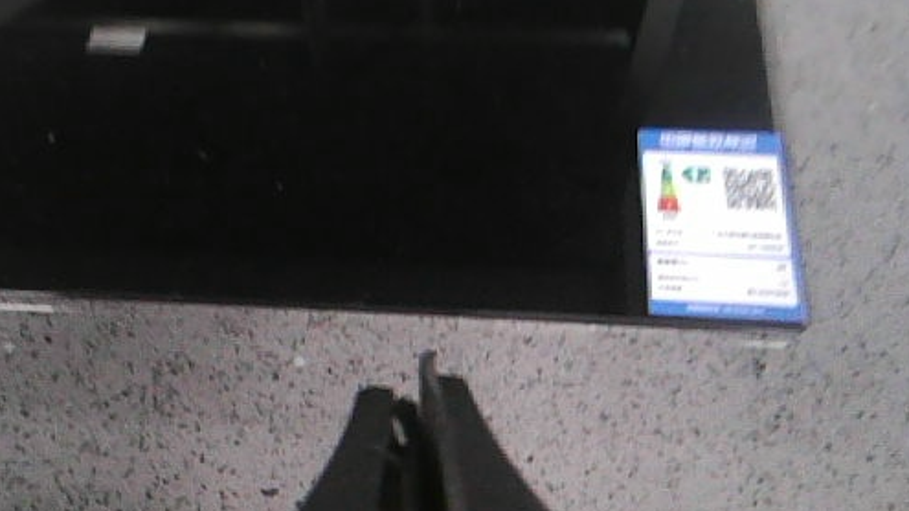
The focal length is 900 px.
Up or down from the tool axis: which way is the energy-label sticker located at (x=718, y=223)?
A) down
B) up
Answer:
A) down
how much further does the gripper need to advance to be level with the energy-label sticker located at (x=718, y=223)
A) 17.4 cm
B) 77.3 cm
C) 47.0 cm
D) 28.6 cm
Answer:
A) 17.4 cm
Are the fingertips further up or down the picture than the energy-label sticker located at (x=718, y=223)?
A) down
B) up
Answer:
A) down
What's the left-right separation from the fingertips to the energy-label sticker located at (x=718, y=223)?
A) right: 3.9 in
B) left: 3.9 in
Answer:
A) right: 3.9 in
